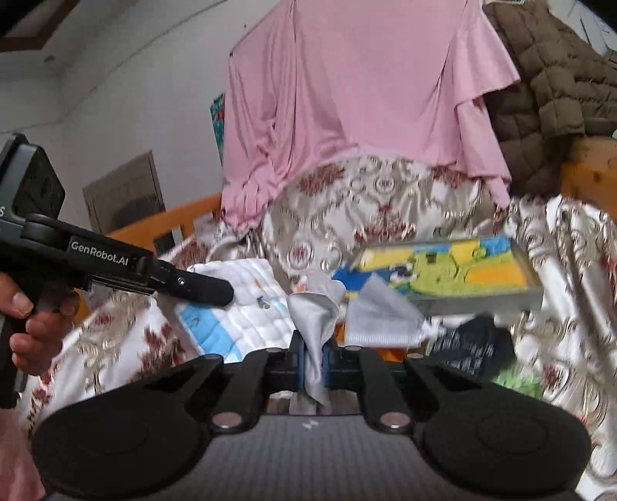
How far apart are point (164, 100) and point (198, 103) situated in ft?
0.860

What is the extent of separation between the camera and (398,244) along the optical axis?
63.7 cm

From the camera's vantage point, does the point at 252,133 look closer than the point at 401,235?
No

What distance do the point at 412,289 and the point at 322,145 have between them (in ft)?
2.701

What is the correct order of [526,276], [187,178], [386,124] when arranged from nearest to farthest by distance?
[526,276], [386,124], [187,178]

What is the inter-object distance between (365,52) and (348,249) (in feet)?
2.911

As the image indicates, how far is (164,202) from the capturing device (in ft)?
4.967

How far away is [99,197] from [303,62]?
1.705m

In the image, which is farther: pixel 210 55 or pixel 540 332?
pixel 210 55

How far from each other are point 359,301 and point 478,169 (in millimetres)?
626

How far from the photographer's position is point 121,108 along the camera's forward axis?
134.0cm

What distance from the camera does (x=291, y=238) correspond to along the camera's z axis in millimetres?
691

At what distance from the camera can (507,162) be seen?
0.634 m

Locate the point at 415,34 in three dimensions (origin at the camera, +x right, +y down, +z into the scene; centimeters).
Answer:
(42.0, -95.0, 81.8)

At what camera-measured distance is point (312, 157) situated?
1124mm

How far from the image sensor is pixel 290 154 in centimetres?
111.9

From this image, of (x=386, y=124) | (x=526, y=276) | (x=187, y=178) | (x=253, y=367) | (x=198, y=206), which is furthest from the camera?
(x=187, y=178)

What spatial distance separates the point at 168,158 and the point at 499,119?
1.588 metres

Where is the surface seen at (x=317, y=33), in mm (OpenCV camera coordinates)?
(26, -1014, 931)

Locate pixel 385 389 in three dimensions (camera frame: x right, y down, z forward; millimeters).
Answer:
(19, 32, 69)

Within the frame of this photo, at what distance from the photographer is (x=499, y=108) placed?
24.24 inches

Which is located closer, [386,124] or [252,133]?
[386,124]

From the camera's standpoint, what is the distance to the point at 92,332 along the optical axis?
0.355m
